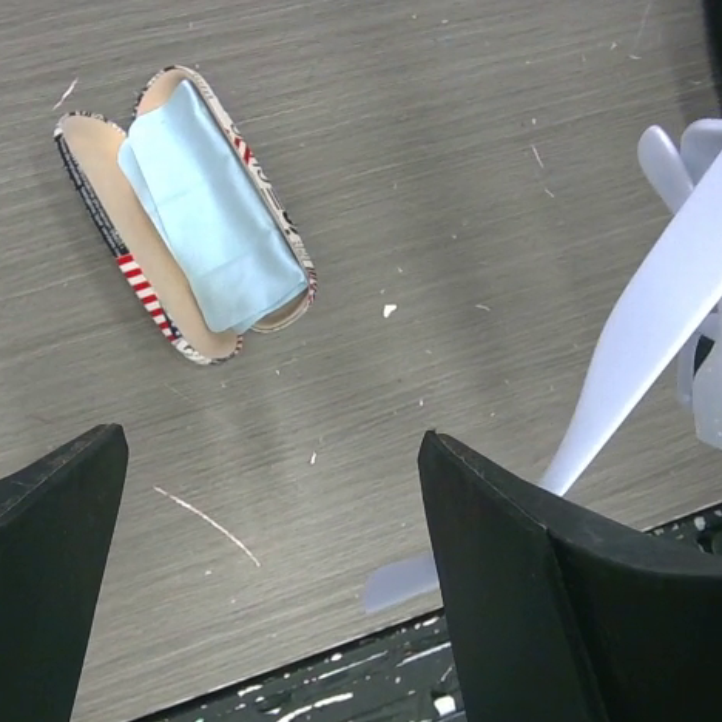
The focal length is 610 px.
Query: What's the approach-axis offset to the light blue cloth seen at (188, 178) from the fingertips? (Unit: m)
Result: About 0.234 m
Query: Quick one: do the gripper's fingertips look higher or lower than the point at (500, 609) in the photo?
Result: Higher
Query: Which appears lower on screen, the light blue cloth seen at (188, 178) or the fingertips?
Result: The fingertips
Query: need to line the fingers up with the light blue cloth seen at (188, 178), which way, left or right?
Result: Left
